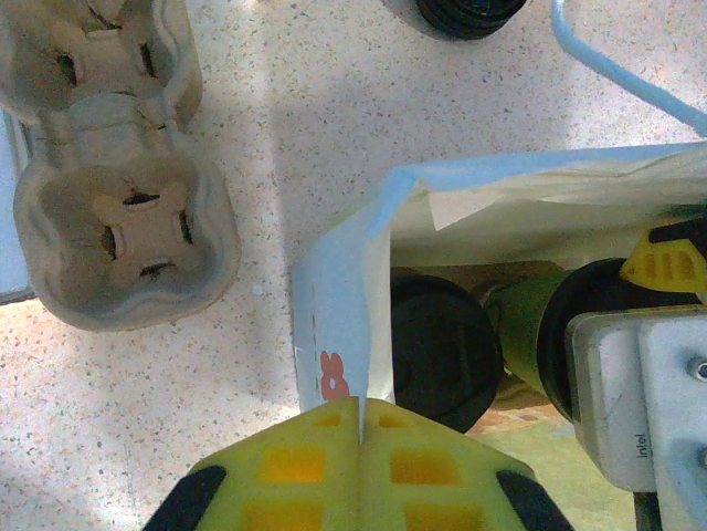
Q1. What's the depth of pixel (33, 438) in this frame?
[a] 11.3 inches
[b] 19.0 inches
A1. a

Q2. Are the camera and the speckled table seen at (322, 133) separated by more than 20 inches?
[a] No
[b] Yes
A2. a

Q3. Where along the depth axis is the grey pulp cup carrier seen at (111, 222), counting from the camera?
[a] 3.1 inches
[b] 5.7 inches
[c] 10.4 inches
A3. c

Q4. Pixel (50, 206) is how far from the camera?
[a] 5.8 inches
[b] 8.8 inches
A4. b

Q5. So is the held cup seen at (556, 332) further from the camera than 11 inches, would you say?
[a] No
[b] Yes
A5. a

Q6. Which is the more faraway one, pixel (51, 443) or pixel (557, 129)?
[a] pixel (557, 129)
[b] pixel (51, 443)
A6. a

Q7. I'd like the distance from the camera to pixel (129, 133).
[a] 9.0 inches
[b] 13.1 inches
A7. a

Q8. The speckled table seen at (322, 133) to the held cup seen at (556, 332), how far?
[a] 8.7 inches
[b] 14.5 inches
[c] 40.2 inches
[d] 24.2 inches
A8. a

